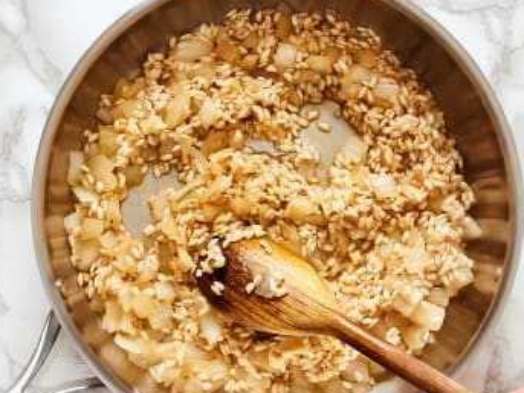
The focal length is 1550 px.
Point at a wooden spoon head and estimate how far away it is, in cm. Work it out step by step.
Pixel: (271, 289)
Edge pixels: (197, 277), (338, 315)
Apparent span = √((338 − 197)² + (315 − 277)²) = 146 px
Physical span ≈ 7.2 cm
Depth = focal length × physical span ÷ apparent span = 1550 × 7.2 ÷ 146 = 76.4 cm
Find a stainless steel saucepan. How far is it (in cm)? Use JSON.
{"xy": [86, 329], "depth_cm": 78.7}
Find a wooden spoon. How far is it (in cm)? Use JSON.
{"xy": [312, 308], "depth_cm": 75.2}
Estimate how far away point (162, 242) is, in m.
0.800
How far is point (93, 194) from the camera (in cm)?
79.3
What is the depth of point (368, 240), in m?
0.803
